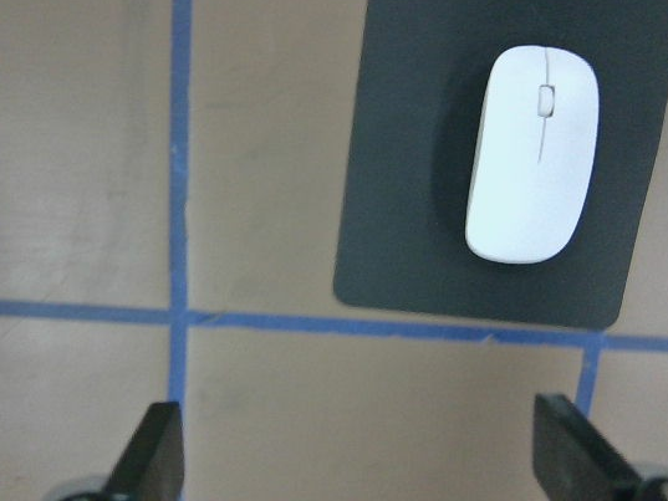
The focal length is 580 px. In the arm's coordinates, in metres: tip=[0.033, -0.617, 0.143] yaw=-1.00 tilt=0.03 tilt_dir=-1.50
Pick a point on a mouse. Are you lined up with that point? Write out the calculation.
Mouse: pixel (539, 116)
Going straight down, the gripper lands at: (325, 270)
Error right in the picture ≈ 0.107 m
Error up in the picture ≈ 0.081 m
Picture right, in the arm's axes = (cos(yaw), sin(yaw)) = (cos(-1.00), sin(-1.00)) = (0.540, -0.841)
Picture up, in the arm's axes = (-sin(yaw), cos(yaw)) = (0.841, 0.540)
Move = error right · picture right + error up · picture up = 0.107 · (0.540, -0.841) + 0.081 · (0.841, 0.540) = (0.126, -0.046) m
Goal = tip + move = (0.033, -0.617) + (0.126, -0.046) = (0.159, -0.663) m
Length of the move = √(0.126² + (-0.046)²) = 0.134 m
Lined up (within 0.02 m)? 0.134 ≥ 0.02, so no
